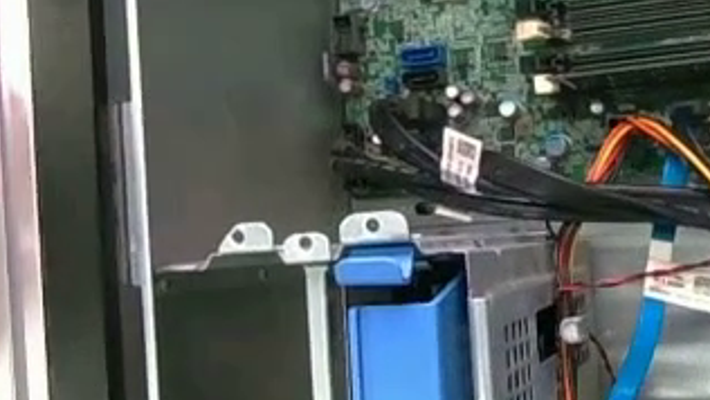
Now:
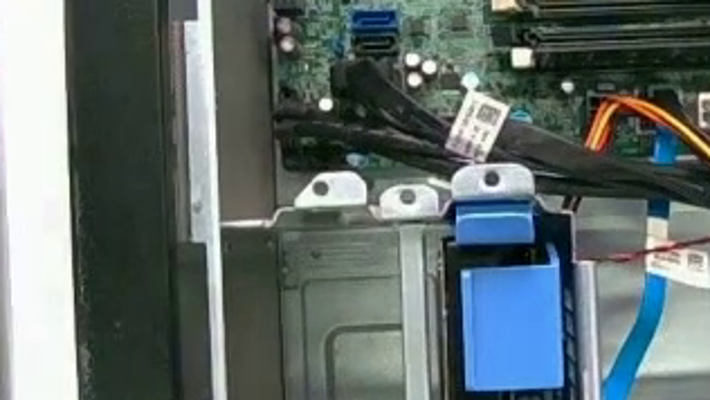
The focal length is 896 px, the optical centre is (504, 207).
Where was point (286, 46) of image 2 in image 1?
[344, 87]
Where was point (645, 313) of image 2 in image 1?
[640, 338]
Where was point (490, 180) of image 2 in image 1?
[371, 226]
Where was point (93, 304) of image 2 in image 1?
[56, 336]
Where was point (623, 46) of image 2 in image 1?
[655, 63]
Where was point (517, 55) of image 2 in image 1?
[539, 82]
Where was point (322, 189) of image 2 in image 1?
[239, 237]
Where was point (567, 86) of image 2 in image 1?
[596, 108]
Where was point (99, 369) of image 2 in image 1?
[62, 388]
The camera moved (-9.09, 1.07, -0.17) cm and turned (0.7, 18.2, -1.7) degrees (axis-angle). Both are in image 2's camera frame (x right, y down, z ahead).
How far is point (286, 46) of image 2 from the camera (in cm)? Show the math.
Match in image 1: (344, 87)
Lens distortion: small
Corrected for the turn = (344, 87) rotated by (-0.7, -18.2, 1.7) degrees = (26, 75)
Shift in x = 26 - 286 = -260 px
Pixels from centre = 26 - 504 = -478 px
Depth = (focal length × move right - pixels from centre × move ahead) / shift = (896 × (-9.09) - (-478) × (-0.17)) / (-260) = (-8144.64 - 81.26) / (-260) = -8225.9 / (-260) = 31.6 cm
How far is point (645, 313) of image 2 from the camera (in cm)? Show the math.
Match in image 1: (640, 338)
Lens distortion: small
Corrected for the turn = (640, 338) rotated by (-0.7, -18.2, 1.7) degrees = (349, 349)
Shift in x = 349 - 645 = -296 px
Pixels from centre = 349 - 504 = -155 px
Depth = (focal length × move right - pixels from centre × move ahead) / shift = (896 × (-9.09) - (-155) × (-0.17)) / (-296) = (-8144.64 - 26.35) / (-296) = -8170.99 / (-296) = 27.6 cm
